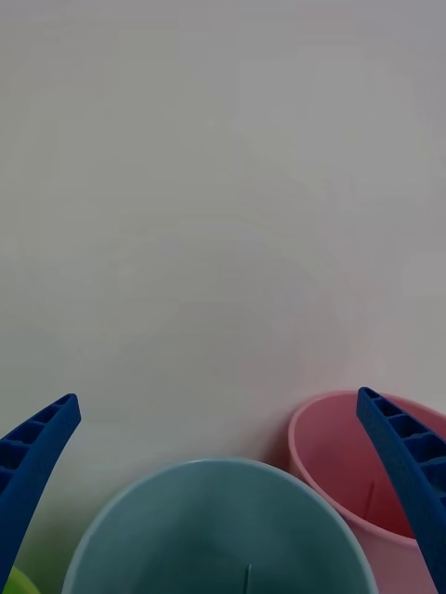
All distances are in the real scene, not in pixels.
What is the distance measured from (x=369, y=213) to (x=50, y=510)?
0.332m

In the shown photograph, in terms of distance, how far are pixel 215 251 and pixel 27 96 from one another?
0.132 meters

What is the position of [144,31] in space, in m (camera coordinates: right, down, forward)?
(-0.040, -0.138, 0.186)

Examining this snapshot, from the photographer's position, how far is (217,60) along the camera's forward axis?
0.686ft

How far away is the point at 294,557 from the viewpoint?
25.7 cm

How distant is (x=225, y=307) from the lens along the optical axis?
26.6 centimetres

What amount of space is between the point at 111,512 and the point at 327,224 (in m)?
0.260

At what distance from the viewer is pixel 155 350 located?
0.810 feet

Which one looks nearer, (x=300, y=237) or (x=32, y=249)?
(x=32, y=249)

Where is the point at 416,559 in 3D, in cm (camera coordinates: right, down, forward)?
(12.2, 16.3, 22.6)

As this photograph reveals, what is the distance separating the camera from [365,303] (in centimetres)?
34.8

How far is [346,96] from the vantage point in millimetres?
262

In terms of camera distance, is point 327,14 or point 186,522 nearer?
point 327,14

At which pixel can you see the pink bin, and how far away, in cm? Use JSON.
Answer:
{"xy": [343, 473], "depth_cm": 37.1}

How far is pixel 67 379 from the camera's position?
0.222 metres

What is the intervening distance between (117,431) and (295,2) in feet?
0.979

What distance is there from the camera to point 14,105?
170 millimetres

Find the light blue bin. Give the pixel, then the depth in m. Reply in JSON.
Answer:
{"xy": [214, 528], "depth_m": 0.284}

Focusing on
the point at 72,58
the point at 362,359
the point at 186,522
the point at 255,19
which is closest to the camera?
the point at 72,58
